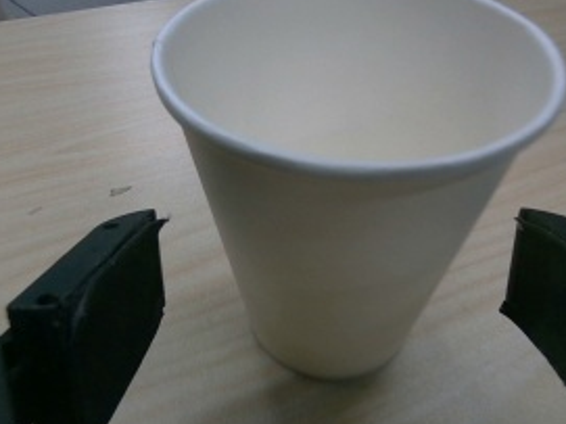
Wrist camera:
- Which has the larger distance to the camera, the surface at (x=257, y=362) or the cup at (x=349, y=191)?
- The surface at (x=257, y=362).
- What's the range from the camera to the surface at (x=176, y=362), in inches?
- 5.4 inches.
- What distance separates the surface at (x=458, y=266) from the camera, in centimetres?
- 15.9 centimetres.
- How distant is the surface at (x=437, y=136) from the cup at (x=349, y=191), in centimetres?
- 6.0 centimetres.
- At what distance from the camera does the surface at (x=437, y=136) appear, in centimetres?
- 11.4 centimetres.
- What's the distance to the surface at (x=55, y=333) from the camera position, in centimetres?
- 6.4 centimetres.
